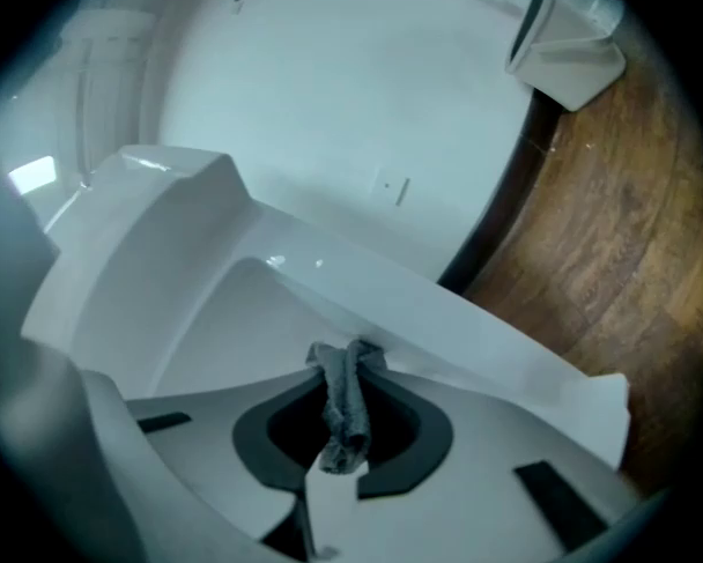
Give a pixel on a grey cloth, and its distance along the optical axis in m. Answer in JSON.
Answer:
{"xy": [343, 376], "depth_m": 0.094}

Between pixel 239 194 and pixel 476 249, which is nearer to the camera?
pixel 239 194

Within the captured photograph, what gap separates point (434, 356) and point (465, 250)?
1.627 feet

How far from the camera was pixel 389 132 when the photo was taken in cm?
38.9

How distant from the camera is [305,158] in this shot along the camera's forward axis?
507 millimetres

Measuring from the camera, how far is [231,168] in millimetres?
86

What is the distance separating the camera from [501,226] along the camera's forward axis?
1.270ft

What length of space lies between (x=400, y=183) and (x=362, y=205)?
5.35 inches

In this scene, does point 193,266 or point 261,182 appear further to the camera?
point 261,182

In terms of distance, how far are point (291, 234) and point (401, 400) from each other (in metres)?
0.11

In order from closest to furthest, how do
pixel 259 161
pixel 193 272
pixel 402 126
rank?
pixel 193 272 < pixel 402 126 < pixel 259 161

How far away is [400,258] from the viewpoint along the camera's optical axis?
1.860 ft

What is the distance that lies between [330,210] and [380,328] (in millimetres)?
557

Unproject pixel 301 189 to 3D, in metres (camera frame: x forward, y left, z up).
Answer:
(0.568, 0.181, 0.335)

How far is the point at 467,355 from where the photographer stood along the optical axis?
0.09m

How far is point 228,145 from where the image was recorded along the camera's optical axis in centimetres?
56.7

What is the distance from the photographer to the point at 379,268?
0.349 feet

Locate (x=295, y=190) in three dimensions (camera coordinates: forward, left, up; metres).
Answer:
(0.578, 0.206, 0.338)
